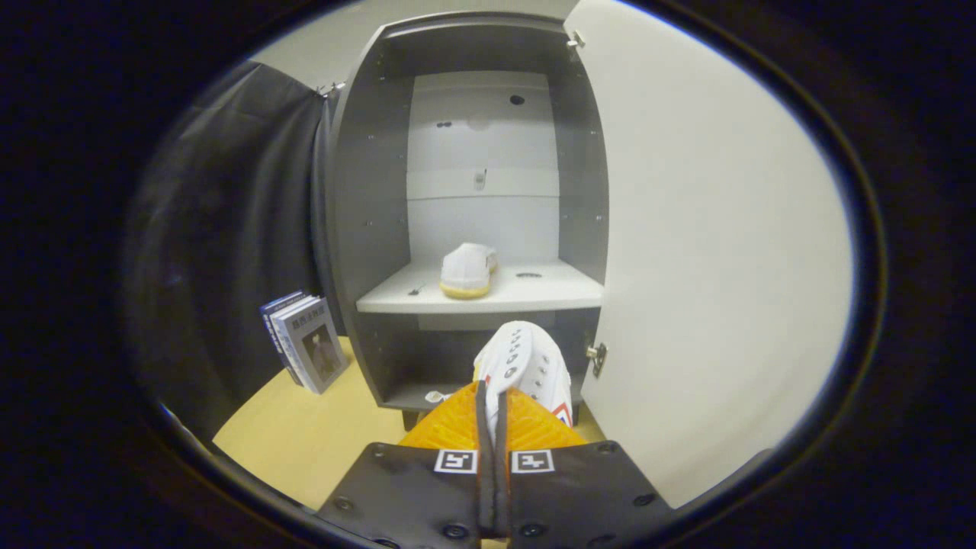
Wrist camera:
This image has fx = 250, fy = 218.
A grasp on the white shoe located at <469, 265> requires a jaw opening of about 5.9cm.
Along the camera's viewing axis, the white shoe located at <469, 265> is 29.1cm out.
